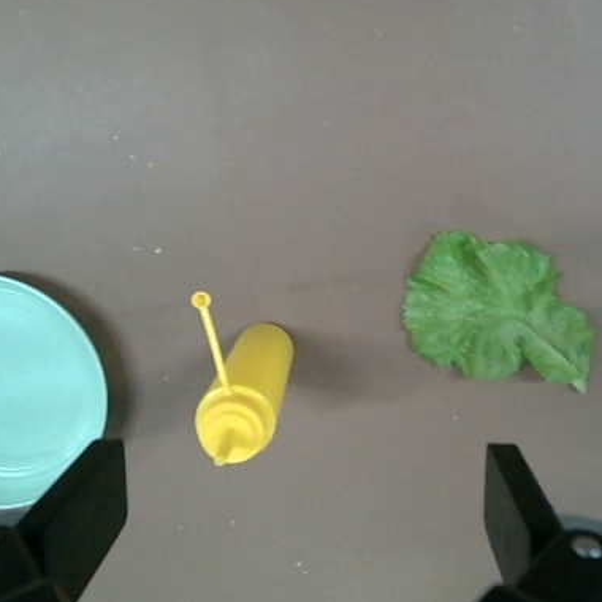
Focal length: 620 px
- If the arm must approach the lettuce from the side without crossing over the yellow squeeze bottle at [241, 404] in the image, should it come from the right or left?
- Right.
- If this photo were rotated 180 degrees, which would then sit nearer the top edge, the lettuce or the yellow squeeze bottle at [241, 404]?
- The yellow squeeze bottle.
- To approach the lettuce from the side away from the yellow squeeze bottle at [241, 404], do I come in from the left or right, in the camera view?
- Right.
